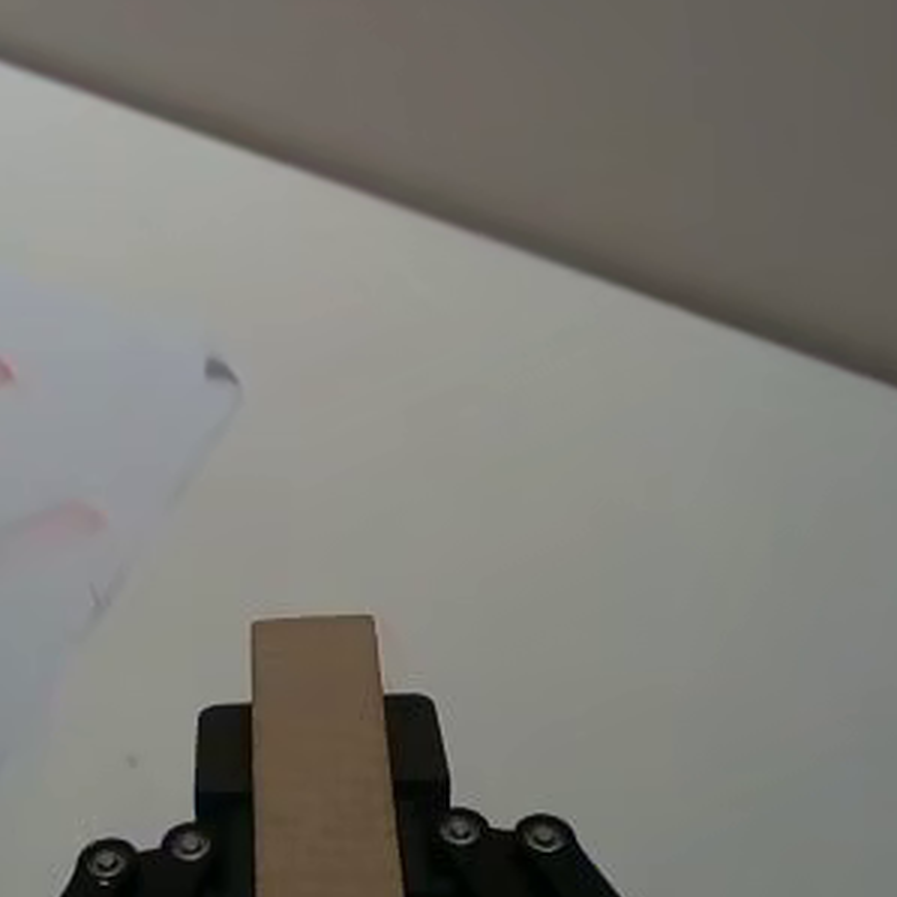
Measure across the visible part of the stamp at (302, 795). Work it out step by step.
Actual size ≈ 1.7 cm
Opposite edges: (252, 797), (390, 793)
Apparent size = sqrt((390 - 252)^2 + (797 - 793)^2) = 138 px
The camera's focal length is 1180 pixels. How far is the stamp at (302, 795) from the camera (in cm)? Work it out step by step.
Distance from the camera = focal length * actual size / apparent size = 1180 * 1.7 / 138 = 14.5 cm
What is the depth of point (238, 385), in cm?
32.6
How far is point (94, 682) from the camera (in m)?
0.258
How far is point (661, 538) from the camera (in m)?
0.306
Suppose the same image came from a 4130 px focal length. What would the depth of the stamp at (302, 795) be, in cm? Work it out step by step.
Distance from the camera = focal length * actual size / apparent size = 4130 * 1.7 / 138 = 50.9 cm
